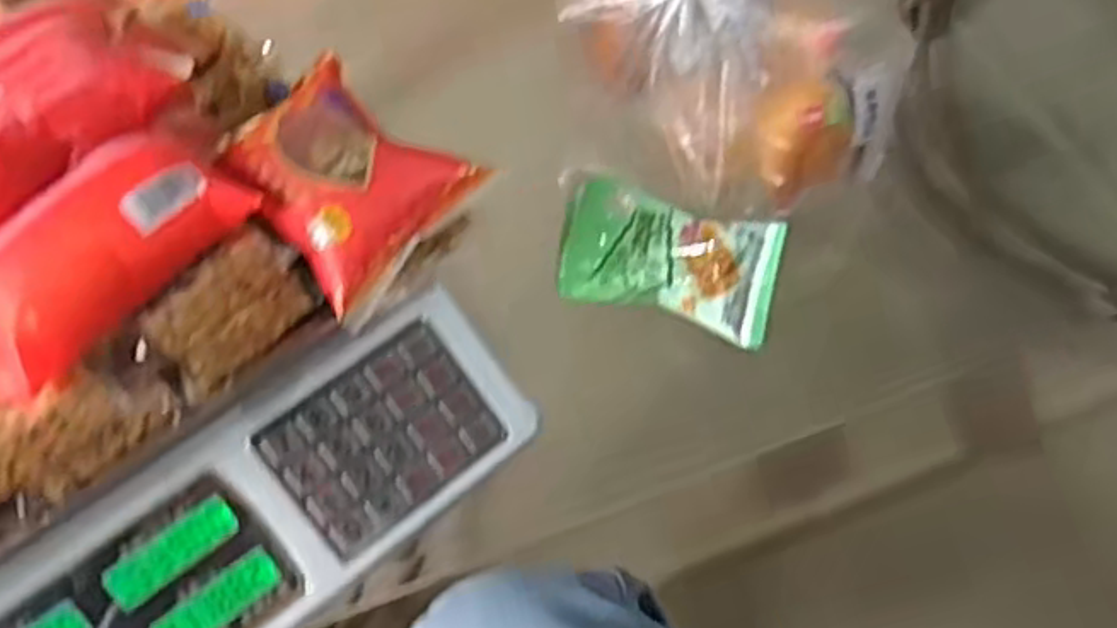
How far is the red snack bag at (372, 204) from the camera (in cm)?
46.2
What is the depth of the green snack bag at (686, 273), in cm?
60.2
